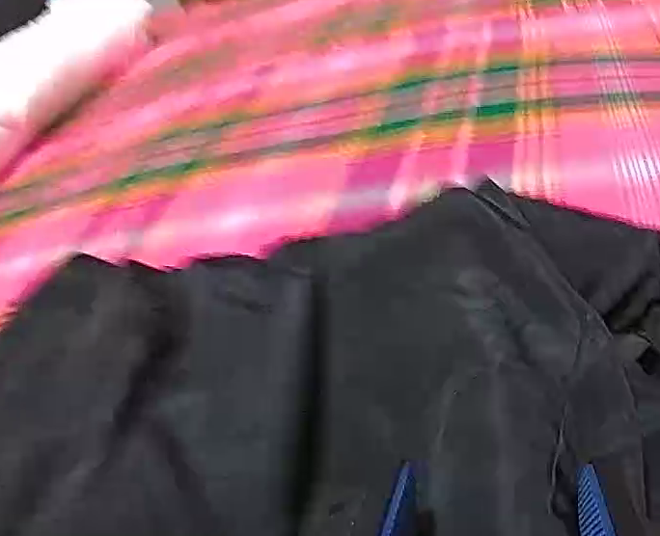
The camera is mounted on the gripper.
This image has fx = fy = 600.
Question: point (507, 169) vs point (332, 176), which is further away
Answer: point (332, 176)

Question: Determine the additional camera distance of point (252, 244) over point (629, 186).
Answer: 8.8 cm

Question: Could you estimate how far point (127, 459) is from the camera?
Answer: 15.7 cm

